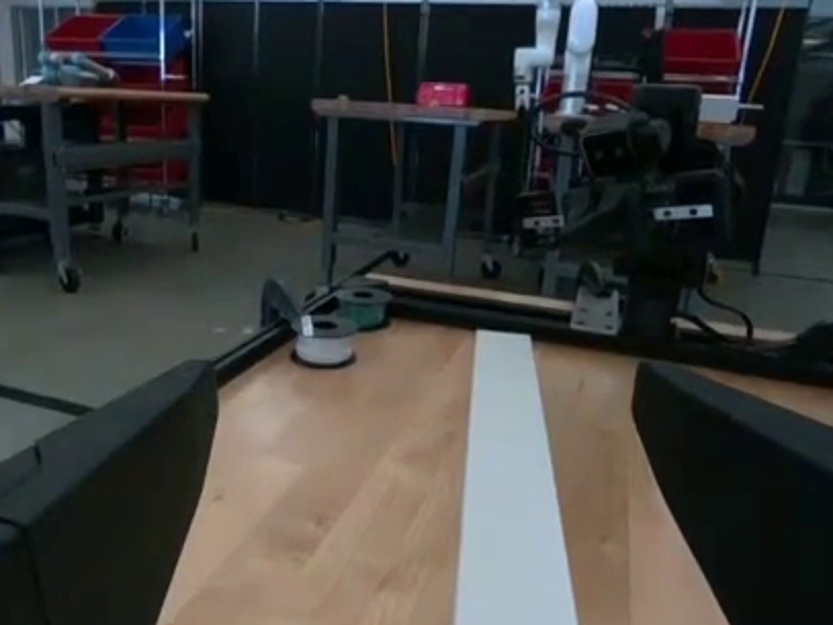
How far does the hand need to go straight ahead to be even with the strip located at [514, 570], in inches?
Something like 6.1 in.
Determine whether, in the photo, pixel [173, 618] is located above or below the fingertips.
Pixel [173, 618] appears below the fingertips in the photo.
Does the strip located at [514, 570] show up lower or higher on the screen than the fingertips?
In the image, the strip located at [514, 570] appears lower than the fingertips.
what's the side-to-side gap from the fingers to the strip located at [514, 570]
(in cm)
Roughly 5.6 cm right for the strip located at [514, 570].
